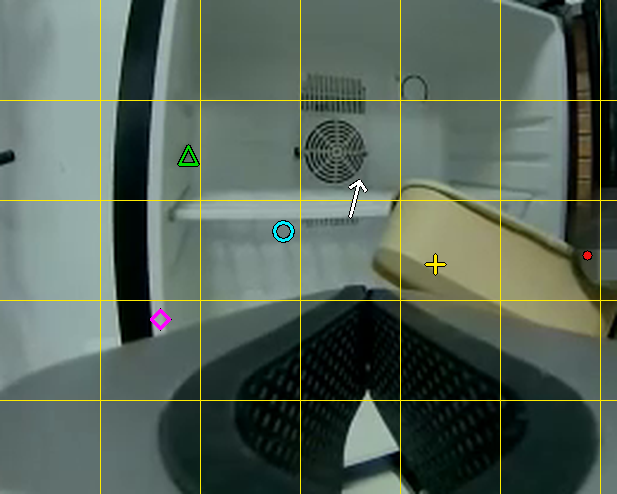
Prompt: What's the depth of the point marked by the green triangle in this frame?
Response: 13.7 inches

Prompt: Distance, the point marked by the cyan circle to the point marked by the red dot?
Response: 13.8 inches

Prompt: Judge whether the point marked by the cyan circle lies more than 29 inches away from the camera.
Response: no

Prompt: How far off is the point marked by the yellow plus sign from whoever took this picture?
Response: 7.6 inches

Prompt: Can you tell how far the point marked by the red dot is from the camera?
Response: 6.4 inches

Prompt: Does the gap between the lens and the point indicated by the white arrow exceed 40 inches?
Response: no

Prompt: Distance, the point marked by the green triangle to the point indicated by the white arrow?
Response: 8.6 inches

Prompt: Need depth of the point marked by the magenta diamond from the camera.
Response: 9.5 inches

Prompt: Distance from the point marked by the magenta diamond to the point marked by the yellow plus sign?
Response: 6.9 inches

